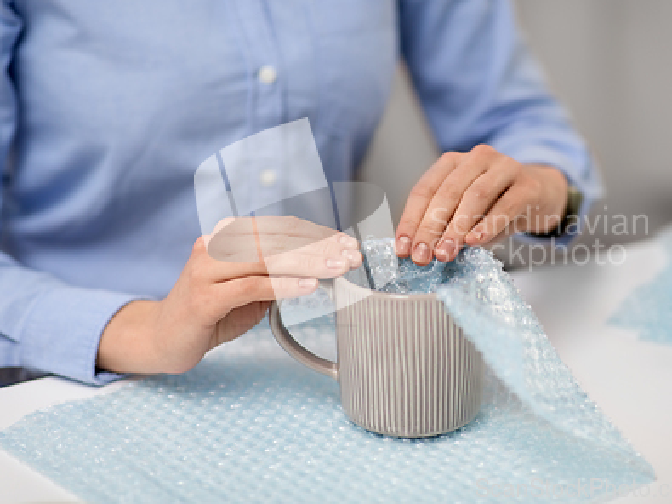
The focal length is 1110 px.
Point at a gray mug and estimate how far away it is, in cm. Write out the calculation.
Location: (397, 361)
Edges: (273, 302), (480, 406)
Span in pixels = √((480 − 273)² + (406 − 302)²) = 232 px
True span ≈ 13.0 cm
Distance = focal length × true span / span in pixels = 1110 × 13.0 / 232 = 62.2 cm
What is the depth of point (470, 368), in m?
0.629
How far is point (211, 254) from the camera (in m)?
0.664
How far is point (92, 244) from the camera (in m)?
0.861
